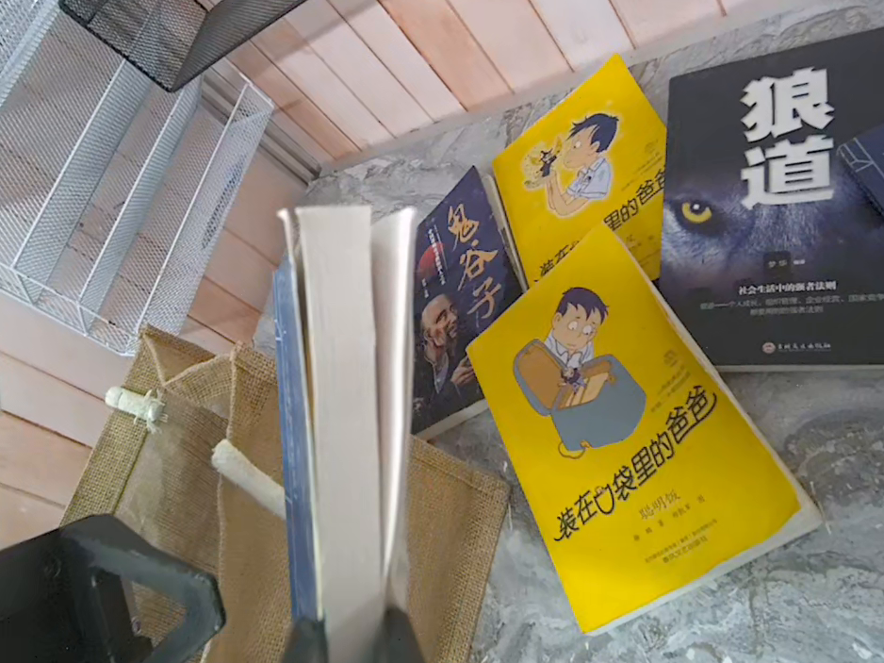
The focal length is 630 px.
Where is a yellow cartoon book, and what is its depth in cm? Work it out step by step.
Location: (663, 492)
Edges: (554, 270), (704, 580)
Apparent size = sqrt((704 - 554)**2 + (580 - 270)**2) = 344 px
Actual size ~ 21.5 cm
Depth = focal length * actual size / apparent size = 630 * 21.5 / 344 = 39.4 cm
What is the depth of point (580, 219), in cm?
52.5
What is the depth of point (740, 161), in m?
0.427
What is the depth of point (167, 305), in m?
0.720
